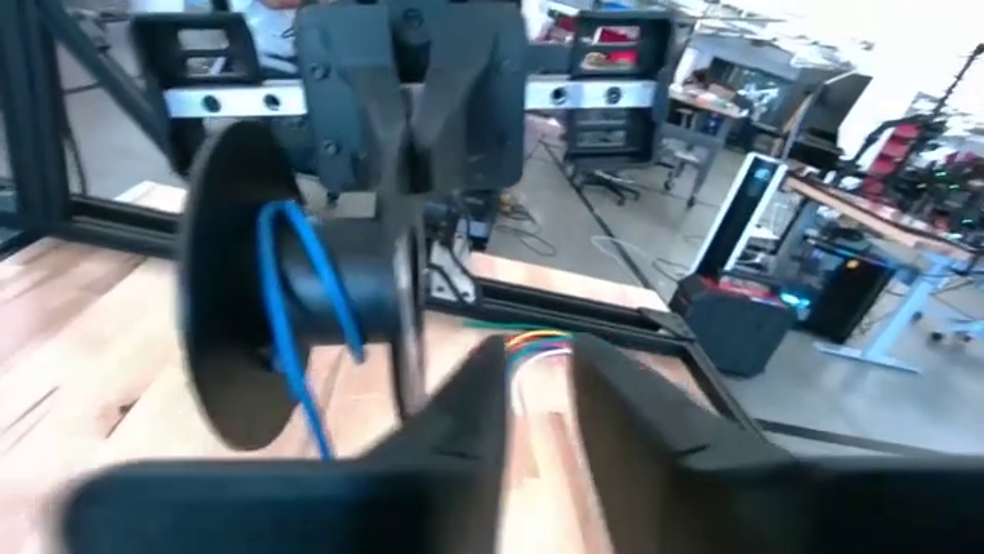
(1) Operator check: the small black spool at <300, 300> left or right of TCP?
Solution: left
